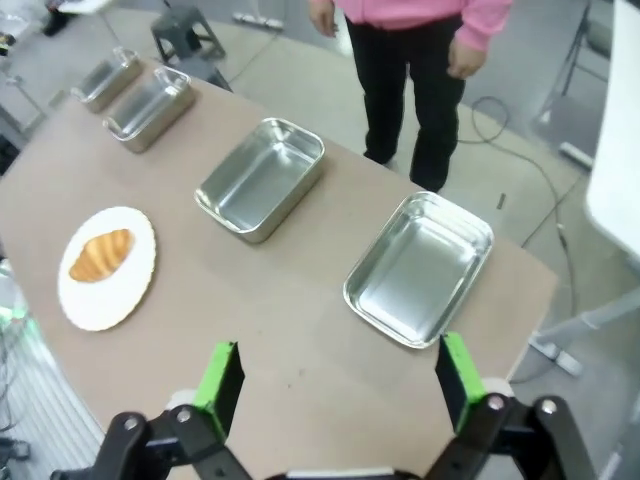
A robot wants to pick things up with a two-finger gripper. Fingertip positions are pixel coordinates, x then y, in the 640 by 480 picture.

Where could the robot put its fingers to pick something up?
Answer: [[297, 175], [329, 183]]

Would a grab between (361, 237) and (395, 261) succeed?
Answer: Yes

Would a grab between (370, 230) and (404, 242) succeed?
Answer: Yes

